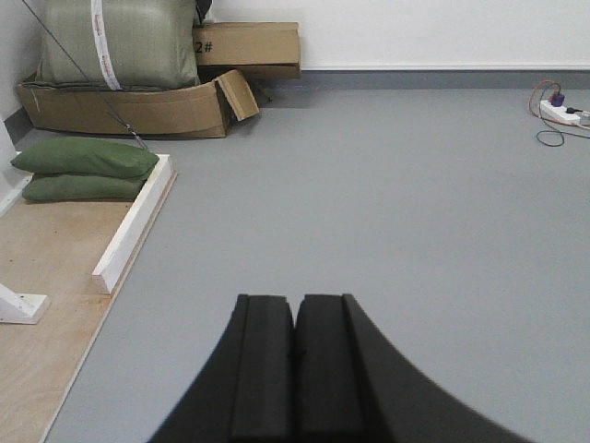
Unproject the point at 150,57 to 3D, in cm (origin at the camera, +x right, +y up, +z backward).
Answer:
(-58.0, 60.5, -186.0)

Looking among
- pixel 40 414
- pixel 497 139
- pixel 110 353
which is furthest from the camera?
pixel 497 139

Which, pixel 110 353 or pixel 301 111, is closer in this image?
pixel 110 353

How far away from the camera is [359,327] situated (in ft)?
0.379

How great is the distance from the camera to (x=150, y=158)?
1701 millimetres

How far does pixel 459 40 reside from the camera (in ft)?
7.652

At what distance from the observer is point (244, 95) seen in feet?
7.050

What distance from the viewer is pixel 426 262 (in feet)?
4.673

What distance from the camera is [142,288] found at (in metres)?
1.364

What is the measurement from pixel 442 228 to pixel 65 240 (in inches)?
49.76

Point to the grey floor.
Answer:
(415, 204)

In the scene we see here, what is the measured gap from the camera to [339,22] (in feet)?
7.603

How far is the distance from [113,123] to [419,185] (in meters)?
1.367

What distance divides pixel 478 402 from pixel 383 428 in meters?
1.126

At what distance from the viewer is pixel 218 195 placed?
1743 mm

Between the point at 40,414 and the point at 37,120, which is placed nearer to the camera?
the point at 40,414

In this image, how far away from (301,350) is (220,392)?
0.083 feet

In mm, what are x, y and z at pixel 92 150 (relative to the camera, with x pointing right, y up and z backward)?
(-713, 198, -1626)
